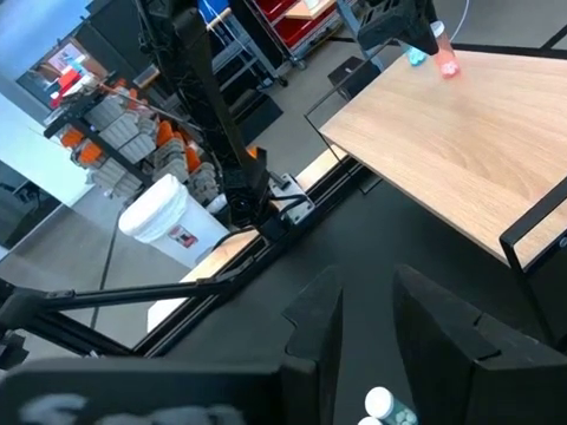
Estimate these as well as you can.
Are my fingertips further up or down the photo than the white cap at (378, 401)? up
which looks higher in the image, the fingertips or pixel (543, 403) the fingertips
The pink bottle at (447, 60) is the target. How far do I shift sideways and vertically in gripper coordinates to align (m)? 0.131 to the right; 0.069 up
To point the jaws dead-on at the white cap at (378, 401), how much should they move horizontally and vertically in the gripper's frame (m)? 0.034 to the right; 0.221 down
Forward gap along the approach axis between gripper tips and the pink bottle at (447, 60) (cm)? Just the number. 39.7
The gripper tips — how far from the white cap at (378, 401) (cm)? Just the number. 27.7
